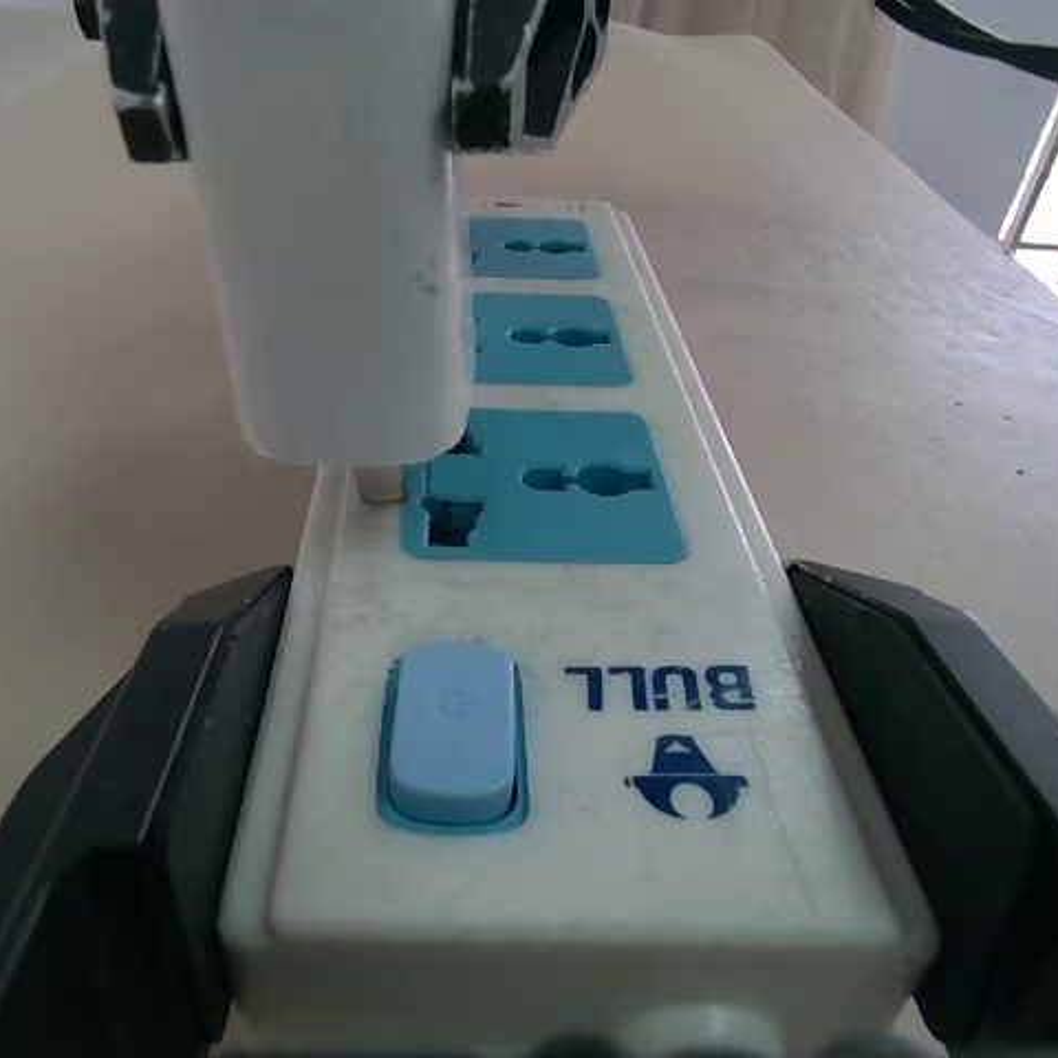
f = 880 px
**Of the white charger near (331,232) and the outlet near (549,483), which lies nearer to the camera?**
Looks like the white charger.

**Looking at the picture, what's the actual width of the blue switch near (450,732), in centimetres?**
About 1.3 centimetres.

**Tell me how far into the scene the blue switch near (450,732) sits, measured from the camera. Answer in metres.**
That's 0.076 metres.

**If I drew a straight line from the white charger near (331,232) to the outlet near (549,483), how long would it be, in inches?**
I'd say 2.1 inches.

